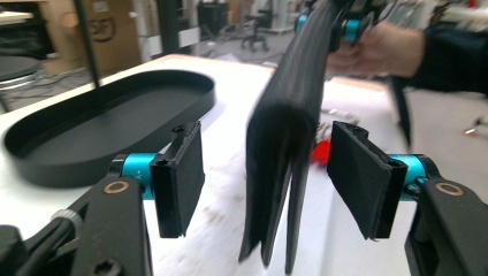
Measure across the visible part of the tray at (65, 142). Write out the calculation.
Actual size ≈ 28.1 cm
Opposite edges: (15, 167), (213, 88)
Size in the image = √((213 − 15)² + (167 − 88)²) = 213 px
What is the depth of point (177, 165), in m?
0.08
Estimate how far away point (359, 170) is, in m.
0.08
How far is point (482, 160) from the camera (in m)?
1.42
